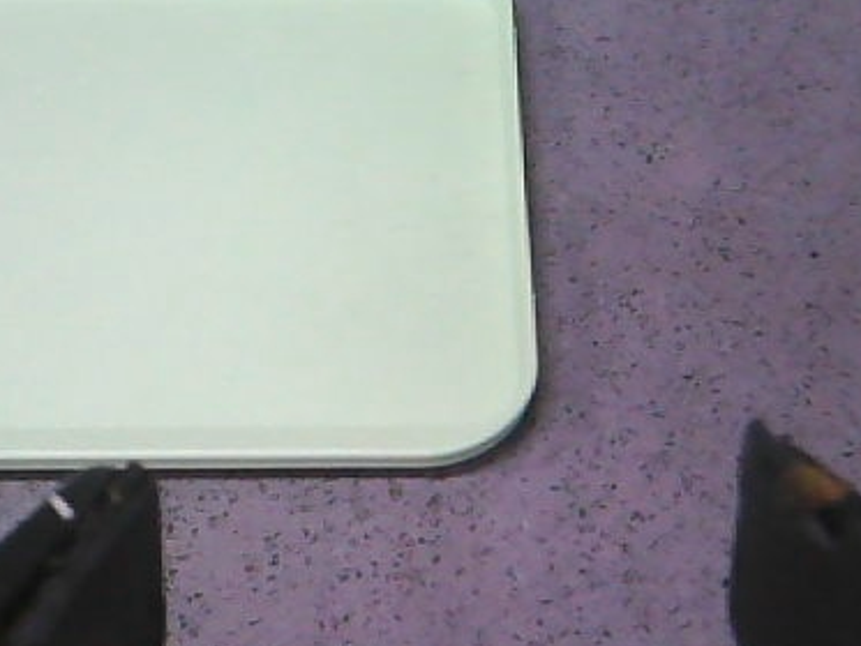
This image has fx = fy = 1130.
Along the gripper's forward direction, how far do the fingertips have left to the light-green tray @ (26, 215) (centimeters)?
27.9 cm.
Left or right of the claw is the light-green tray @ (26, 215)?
Left.
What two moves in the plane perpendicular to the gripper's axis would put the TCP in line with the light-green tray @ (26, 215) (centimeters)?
14.3 cm left; 6.6 cm down.
